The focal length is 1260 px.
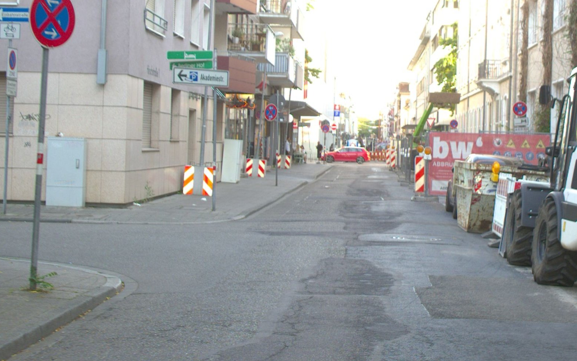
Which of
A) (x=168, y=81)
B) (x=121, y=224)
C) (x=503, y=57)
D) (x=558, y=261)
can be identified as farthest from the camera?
(x=503, y=57)

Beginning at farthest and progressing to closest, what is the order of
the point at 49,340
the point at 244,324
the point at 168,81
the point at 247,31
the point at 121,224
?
the point at 247,31 > the point at 168,81 > the point at 121,224 > the point at 244,324 > the point at 49,340

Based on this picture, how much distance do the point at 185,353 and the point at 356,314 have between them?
2811 mm

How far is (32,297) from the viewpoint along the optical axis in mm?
12854

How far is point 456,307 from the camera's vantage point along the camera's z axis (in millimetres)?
13201

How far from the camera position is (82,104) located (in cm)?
2652

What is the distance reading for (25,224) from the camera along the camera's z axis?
24605 mm

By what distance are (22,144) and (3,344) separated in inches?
674

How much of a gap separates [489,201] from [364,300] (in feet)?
27.9

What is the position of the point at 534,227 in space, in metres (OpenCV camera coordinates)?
(3.10, 0.59, 15.89)

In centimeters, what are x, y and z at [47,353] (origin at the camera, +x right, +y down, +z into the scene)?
(-191, 136, 1008)

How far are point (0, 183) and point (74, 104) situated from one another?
2278 millimetres

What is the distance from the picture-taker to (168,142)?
3078 cm

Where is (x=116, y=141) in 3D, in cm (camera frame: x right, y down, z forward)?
(-360, -81, 2650)

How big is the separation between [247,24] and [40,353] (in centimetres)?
3974

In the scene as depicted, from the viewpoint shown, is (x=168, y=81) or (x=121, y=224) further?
(x=168, y=81)

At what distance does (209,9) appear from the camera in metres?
36.9

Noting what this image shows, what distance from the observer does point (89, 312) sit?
1206 centimetres

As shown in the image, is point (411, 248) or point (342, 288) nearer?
point (342, 288)

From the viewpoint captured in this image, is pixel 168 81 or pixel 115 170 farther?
pixel 168 81

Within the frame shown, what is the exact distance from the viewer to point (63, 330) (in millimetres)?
10920

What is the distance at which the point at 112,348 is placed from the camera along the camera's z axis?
410 inches

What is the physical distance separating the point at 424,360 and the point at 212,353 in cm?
166
